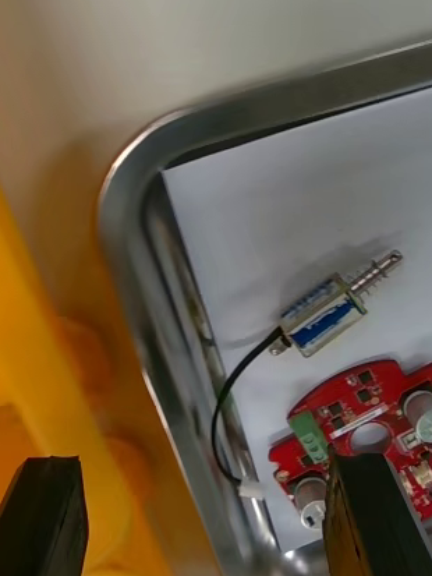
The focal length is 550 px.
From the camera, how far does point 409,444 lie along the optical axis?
0.843 ft

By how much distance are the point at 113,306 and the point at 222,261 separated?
0.045 meters

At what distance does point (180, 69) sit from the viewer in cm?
17.2

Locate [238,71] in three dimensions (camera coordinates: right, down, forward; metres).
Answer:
(0.008, -0.072, 0.176)

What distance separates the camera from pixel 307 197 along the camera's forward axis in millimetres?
200

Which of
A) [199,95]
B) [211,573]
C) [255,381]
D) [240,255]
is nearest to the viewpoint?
[199,95]

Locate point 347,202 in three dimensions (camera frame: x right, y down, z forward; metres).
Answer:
(0.049, -0.032, 0.203)

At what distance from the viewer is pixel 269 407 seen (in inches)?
9.73

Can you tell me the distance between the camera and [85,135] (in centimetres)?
17.9

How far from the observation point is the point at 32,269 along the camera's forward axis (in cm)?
13.2

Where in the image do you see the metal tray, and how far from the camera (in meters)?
[127, 200], 0.161 meters

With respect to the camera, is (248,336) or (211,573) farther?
(211,573)

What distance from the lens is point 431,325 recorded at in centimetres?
23.8

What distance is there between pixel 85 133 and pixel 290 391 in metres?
0.138

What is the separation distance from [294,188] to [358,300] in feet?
0.162

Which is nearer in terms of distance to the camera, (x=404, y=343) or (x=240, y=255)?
(x=240, y=255)

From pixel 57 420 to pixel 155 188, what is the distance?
0.263ft

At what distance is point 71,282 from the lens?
204 mm
